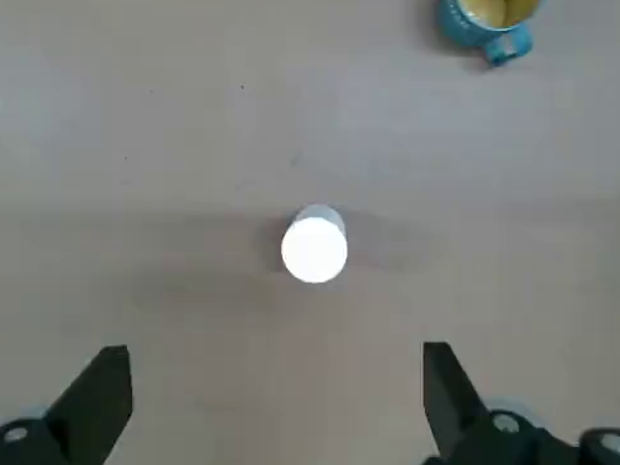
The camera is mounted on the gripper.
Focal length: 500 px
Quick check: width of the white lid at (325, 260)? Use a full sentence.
The real width of the white lid at (325, 260) is roughly 0.057 meters.
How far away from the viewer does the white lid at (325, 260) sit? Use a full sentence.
Looking through the camera, the white lid at (325, 260) is about 0.430 meters away.
